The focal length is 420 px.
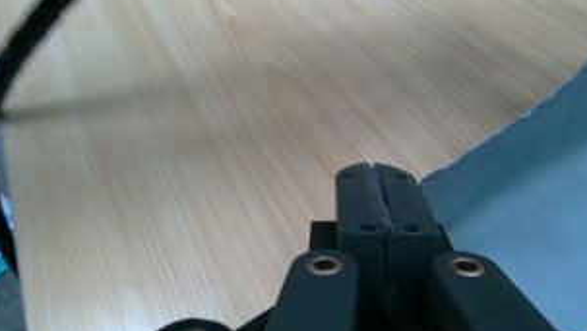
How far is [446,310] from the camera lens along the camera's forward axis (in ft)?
0.202

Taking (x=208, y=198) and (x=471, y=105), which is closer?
(x=208, y=198)

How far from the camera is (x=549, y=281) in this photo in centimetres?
15.6

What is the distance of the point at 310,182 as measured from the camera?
0.192 m

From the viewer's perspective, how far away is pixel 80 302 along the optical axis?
162 mm

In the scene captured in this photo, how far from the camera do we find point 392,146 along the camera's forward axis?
0.206 m

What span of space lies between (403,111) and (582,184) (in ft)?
0.307

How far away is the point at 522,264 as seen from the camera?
162 millimetres

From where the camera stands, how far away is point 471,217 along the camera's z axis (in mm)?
178

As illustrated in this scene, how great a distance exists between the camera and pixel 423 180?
0.187m

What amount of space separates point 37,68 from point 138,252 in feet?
0.475

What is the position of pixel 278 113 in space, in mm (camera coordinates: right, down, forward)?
(-7, -27, 223)

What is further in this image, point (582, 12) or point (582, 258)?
point (582, 12)

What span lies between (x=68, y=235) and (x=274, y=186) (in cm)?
8.7

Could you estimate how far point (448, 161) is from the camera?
198 mm

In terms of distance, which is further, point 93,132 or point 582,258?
point 93,132

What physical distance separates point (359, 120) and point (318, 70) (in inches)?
1.82

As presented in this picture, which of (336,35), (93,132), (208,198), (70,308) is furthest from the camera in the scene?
(336,35)

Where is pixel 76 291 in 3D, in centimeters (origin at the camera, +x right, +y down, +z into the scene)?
(-8.2, 4.8, 16.5)

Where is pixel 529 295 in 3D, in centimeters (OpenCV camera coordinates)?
(9.2, 5.0, 15.3)

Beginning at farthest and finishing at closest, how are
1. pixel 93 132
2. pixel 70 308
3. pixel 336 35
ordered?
1. pixel 336 35
2. pixel 93 132
3. pixel 70 308

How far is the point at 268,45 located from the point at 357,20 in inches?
2.53

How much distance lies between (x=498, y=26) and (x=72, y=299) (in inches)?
11.18
